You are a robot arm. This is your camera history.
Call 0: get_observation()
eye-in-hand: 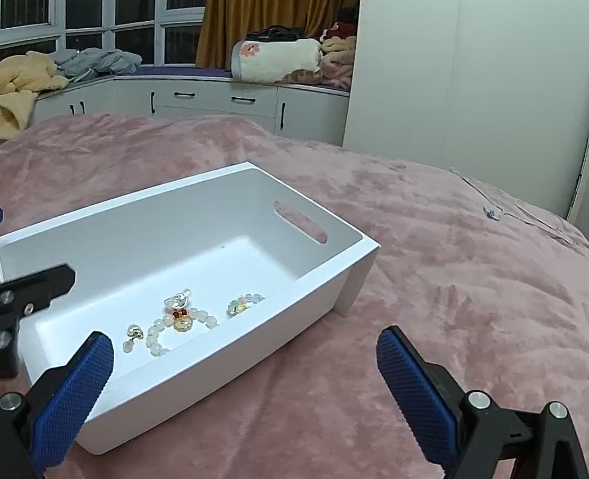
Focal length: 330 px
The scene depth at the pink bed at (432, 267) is 17 in.
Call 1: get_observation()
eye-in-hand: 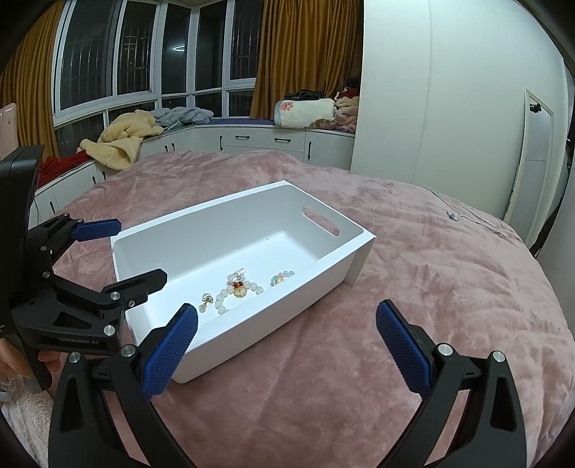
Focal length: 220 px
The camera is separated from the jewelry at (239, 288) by 12 in.
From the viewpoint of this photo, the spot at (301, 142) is 61 in away.
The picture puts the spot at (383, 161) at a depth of 45 in.
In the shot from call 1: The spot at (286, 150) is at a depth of 64 in.
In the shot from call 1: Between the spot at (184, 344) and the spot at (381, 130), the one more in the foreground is the spot at (184, 344).
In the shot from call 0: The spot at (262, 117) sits 64 in from the camera.
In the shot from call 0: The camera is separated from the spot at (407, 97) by 45 in.
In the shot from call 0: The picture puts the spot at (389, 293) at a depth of 15 in.
